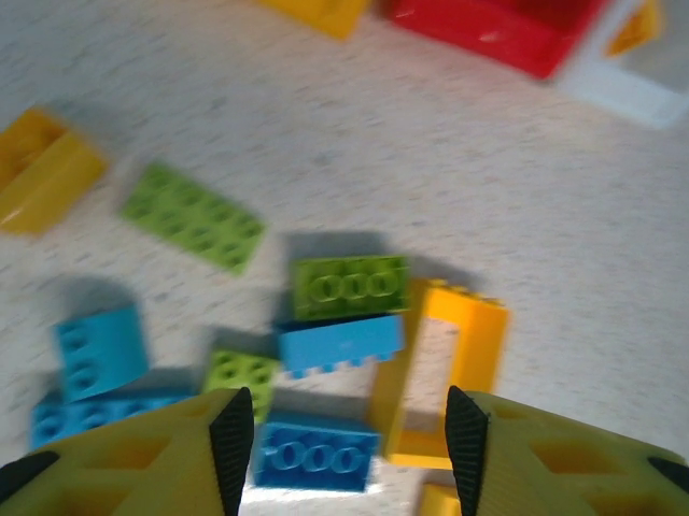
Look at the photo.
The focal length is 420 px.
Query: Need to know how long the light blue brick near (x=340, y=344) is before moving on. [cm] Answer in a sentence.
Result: It comes to about 6.6 cm.
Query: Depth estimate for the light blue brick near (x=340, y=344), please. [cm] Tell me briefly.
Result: Somewhere near 20.9 cm.
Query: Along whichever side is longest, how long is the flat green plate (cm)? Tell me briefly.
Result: 6.3 cm, roughly.
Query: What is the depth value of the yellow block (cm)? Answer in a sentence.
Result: That's 16.1 cm.
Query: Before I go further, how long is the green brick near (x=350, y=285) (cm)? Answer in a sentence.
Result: It measures roughly 6.6 cm.
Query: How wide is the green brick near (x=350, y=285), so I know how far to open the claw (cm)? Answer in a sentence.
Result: I'd put it at 3.2 cm.
